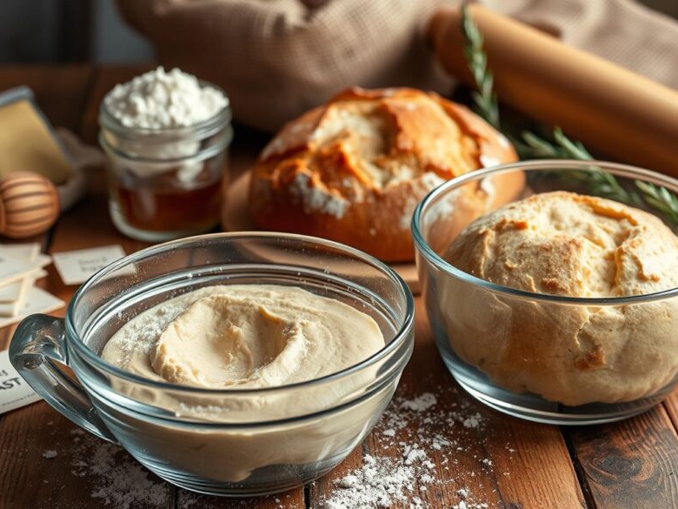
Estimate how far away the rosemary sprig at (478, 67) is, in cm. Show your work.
Opposite edges: (467, 4), (494, 127)
Physical size ≈ 9.2 cm
Size in pixels = sqrt((494 - 467)^2 + (127 - 4)^2) = 126 px
Focal length ≈ 1320 px
Depth = focal length * physical size / size in pixels = 1320 * 9.2 / 126 = 96.4 cm
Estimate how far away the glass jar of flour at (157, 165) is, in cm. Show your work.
Opposite edges: (160, 67), (160, 241)
Physical size ≈ 11.7 cm
Size in pixels = 241 - 67 = 174 px
Depth = focal length * physical size / size in pixels = 1320 * 11.7 / 174 = 88.8 cm
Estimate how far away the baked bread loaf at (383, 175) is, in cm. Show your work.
Opposite edges: (257, 158), (518, 158)
Physical size ≈ 17.0 cm
Size in pixels = 518 - 257 = 261 px
Depth = focal length * physical size / size in pixels = 1320 * 17.0 / 261 = 86.0 cm
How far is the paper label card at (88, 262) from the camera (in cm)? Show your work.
Opposite edges: (53, 265), (125, 255)
Physical size ≈ 4.8 cm
Size in pixels = sqrt((125 - 53)^2 + (265 - 255)^2) = 73 px
Depth = focal length * physical size / size in pixels = 1320 * 4.8 / 73 = 86.8 cm
